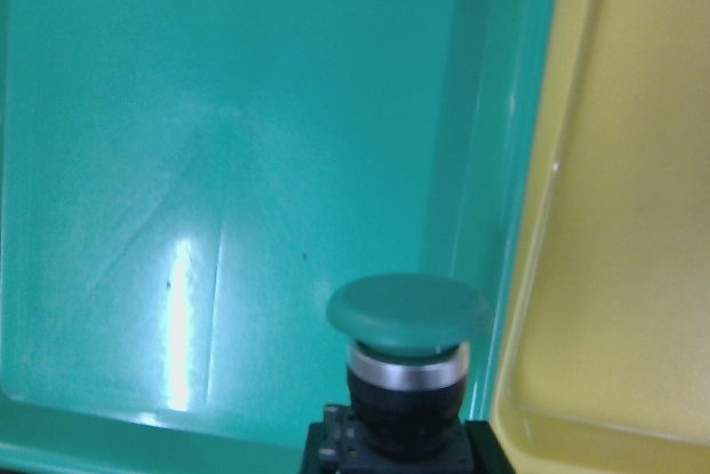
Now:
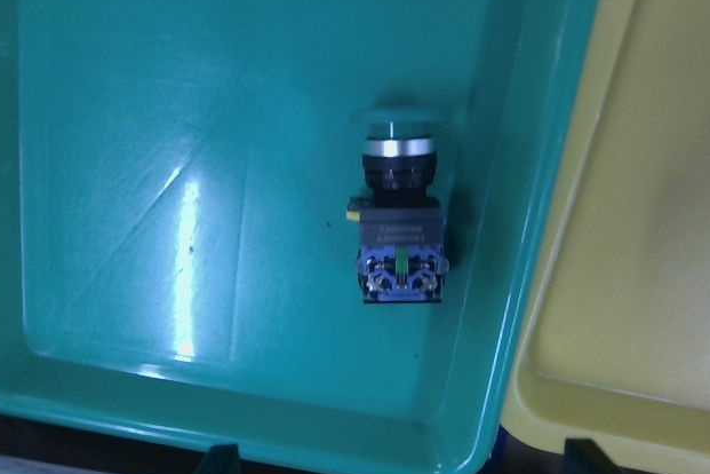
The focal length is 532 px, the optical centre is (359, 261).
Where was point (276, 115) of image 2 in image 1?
[252, 148]
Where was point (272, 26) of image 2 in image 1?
[247, 64]
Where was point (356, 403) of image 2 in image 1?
hidden
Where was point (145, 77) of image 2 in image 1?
[126, 116]
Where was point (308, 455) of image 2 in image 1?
out of view
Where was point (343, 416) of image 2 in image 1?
hidden
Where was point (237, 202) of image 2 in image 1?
[214, 235]
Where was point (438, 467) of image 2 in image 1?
out of view
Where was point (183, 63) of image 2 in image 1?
[162, 101]
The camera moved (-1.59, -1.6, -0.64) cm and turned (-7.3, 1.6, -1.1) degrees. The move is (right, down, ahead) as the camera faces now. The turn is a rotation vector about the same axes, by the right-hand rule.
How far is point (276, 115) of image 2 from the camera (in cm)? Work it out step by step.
Same point in image 1: (252, 148)
Lens distortion: small
Corrected for the turn = (252, 148) rotated by (7.3, -1.6, 1.1) degrees = (235, 72)
Shift in y = 72 - 115 = -43 px
Pixels from centre = 72 - 261 = -189 px
Depth = (focal length × move down - pixels from centre × move ahead) / shift = (532 × (-1.6) - (-189) × (-0.64)) / (-43) = (-851.2 - 120.96) / (-43) = -972.16 / (-43) = 22.6 cm
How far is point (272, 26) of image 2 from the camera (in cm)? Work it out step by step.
Same point in image 1: (247, 64)
Lens distortion: small
Corrected for the turn = (247, 64) rotated by (7.3, -1.6, 1.1) degrees = (229, -21)
Shift in y = -21 - 26 = -47 px
Pixels from centre = -21 - 261 = -282 px
Depth = (focal length × move down - pixels from centre × move ahead) / shift = (532 × (-1.6) - (-282) × (-0.64)) / (-47) = (-851.2 - 180.48) / (-47) = -1031.68 / (-47) = 22.0 cm
